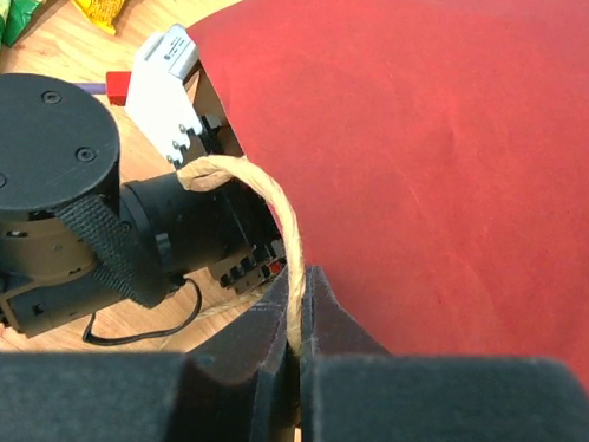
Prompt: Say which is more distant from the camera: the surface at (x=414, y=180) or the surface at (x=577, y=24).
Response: The surface at (x=577, y=24) lies farther out.

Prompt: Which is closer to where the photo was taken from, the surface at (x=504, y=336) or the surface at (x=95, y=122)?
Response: Pretty sure it's the surface at (x=95, y=122).

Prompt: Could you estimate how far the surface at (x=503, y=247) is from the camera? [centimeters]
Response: It's about 21.0 cm away.

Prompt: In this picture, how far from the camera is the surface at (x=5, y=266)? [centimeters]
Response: The camera is 16.8 cm from the surface at (x=5, y=266).

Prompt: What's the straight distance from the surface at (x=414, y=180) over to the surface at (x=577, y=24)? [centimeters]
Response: Straight line: 15.5 cm.

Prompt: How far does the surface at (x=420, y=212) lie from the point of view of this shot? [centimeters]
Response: 20.9 cm from the camera.

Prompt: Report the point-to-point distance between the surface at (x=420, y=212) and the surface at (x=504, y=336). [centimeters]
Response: roughly 6.6 cm

